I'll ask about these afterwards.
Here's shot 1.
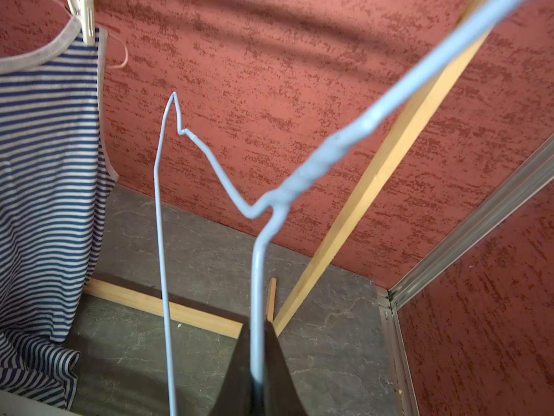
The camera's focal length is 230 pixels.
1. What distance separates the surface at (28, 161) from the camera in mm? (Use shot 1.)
About 255 millimetres.
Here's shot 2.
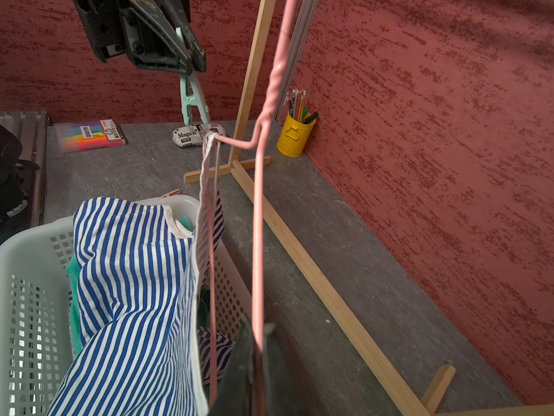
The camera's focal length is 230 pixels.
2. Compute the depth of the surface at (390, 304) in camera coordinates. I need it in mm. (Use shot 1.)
About 688 millimetres.
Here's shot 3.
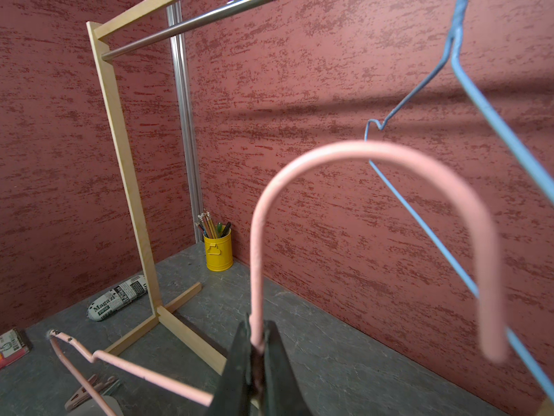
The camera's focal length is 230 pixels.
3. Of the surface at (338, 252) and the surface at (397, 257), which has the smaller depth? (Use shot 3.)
The surface at (397, 257).
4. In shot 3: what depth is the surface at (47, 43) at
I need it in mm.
About 494 millimetres.
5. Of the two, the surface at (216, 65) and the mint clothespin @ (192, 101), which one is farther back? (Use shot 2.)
The surface at (216, 65).
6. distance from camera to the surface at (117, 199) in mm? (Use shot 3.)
About 686 millimetres.
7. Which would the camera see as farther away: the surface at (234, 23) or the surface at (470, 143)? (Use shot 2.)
The surface at (234, 23).
